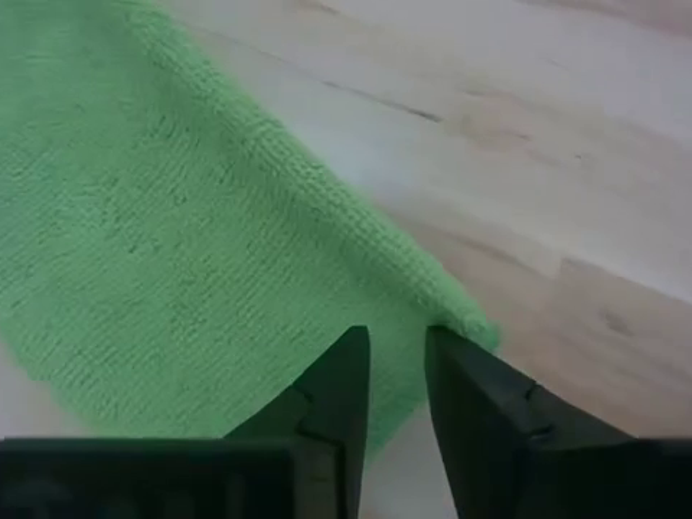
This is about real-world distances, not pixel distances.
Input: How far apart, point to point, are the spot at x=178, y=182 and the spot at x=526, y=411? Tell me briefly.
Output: roughly 4.6 inches
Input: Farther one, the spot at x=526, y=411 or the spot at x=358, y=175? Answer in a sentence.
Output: The spot at x=358, y=175 is further away.
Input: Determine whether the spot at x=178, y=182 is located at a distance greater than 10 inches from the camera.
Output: No
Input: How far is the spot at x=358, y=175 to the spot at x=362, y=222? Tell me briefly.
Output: Roughly 1.0 inches.
